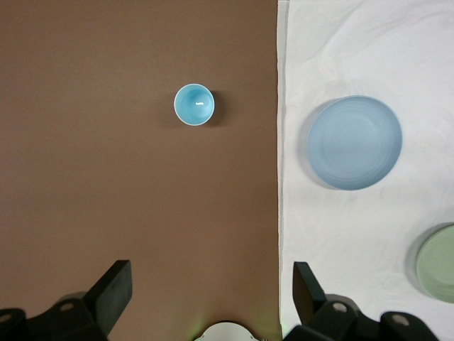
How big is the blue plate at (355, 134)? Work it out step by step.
Real size ≈ 20.0 cm
Edges: (319, 177), (388, 108)
Apparent size = √((388 − 319)² + (177 − 108)²) = 98 px
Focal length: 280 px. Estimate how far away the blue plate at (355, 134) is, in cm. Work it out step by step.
Distance = focal length × real size ÷ apparent size = 280 × 20.0 ÷ 98 = 57.1 cm
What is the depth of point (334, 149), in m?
0.59
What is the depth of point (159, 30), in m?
0.56
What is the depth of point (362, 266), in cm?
64.5
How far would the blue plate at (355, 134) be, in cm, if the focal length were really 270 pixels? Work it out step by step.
Distance = focal length × real size ÷ apparent size = 270 × 20.0 ÷ 98 = 55.1 cm
